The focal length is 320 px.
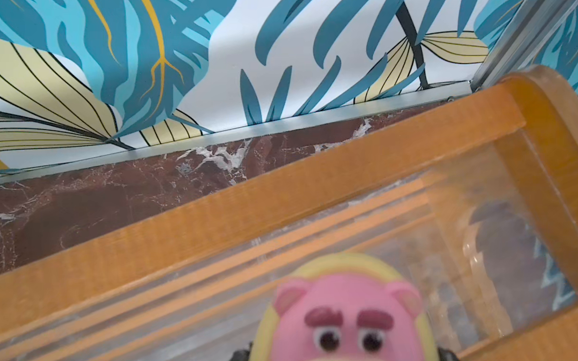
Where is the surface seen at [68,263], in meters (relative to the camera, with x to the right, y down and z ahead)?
(-0.076, 0.027, 0.128)

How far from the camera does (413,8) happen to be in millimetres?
329

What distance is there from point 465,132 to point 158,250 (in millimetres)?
126

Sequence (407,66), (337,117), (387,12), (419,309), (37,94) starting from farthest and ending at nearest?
(337,117) > (407,66) > (37,94) > (387,12) > (419,309)

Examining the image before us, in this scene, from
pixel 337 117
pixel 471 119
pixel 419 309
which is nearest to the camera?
pixel 419 309

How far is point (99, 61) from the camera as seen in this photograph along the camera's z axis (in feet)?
1.140

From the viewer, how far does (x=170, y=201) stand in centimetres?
45.1

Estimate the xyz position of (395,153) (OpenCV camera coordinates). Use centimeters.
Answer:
(4.3, -1.0, 12.4)

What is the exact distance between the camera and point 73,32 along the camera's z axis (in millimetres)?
316

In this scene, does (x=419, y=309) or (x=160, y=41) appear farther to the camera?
(x=160, y=41)

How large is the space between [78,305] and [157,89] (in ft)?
1.021

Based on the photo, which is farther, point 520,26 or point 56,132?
point 56,132

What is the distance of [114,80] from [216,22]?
0.428 ft

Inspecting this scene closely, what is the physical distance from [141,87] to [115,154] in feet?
0.446

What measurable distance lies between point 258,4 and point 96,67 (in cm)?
17.4

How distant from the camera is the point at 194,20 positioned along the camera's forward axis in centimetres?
31.7

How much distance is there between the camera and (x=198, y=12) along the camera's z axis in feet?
1.015

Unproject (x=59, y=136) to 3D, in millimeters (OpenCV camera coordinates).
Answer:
(-275, -51, 448)

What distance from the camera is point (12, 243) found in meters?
0.462

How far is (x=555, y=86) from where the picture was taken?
10.7 centimetres

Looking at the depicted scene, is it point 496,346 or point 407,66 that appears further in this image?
point 407,66

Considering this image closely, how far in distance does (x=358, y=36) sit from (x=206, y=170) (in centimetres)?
25.4

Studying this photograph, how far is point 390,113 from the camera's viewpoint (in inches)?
17.77
